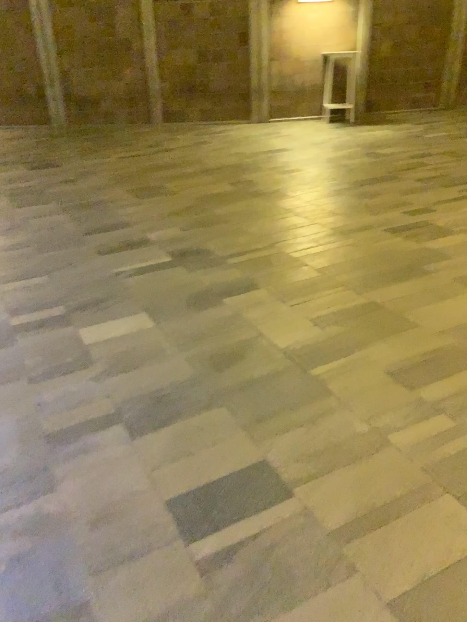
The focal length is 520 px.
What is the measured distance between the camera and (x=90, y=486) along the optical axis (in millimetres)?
1832

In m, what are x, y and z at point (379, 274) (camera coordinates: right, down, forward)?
(0.96, -0.19, 3.39)

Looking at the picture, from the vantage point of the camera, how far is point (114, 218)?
4738 mm

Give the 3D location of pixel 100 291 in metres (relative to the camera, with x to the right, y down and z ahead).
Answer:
(-0.85, -0.08, 3.31)

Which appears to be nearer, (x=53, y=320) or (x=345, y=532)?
(x=345, y=532)

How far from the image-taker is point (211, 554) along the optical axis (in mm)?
1565

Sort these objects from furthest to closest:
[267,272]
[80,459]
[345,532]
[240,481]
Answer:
[267,272], [80,459], [240,481], [345,532]

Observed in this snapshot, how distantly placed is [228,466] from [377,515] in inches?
21.2

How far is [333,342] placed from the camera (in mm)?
2664

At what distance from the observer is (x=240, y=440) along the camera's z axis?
2.02 metres

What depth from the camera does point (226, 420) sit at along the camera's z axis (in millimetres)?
2133

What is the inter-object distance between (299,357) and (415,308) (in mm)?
845

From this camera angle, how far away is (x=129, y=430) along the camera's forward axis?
209 cm

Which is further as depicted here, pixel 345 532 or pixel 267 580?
pixel 345 532

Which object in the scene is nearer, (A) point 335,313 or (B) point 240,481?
(B) point 240,481

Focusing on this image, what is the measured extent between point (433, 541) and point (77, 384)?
1602mm

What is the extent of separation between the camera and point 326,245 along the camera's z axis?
154 inches

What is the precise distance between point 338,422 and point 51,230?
332 cm

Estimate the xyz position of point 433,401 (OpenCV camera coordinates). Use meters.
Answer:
(0.85, 0.41, 2.19)

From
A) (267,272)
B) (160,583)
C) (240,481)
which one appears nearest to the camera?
(160,583)

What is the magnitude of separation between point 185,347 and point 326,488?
3.71ft

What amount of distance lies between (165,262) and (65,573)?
2.45 meters

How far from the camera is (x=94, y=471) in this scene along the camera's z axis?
1.90m
